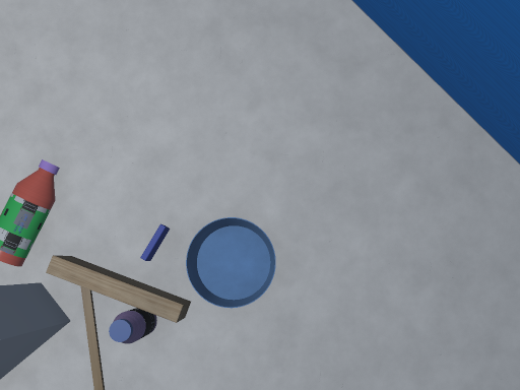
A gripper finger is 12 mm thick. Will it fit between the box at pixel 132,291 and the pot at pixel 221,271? yep
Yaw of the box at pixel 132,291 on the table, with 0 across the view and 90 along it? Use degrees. 20 degrees
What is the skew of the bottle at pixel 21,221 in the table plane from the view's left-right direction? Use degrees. 65 degrees
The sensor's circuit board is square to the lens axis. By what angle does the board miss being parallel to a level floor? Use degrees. 7 degrees
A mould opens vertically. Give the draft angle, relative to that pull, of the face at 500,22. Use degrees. 0 degrees
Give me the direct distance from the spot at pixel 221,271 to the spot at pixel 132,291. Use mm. 153 mm
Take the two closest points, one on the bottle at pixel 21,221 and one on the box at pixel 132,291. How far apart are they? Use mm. 57 mm
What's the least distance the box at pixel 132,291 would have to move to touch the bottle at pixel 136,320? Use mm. 6 mm
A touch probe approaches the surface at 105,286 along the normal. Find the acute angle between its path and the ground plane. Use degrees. 90 degrees
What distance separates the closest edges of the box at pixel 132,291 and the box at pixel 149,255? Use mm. 37 mm
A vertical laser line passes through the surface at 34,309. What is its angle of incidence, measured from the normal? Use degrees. 90 degrees
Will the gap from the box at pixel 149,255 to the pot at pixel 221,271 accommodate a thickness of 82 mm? nope
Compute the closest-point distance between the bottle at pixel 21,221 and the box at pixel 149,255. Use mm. 166 mm
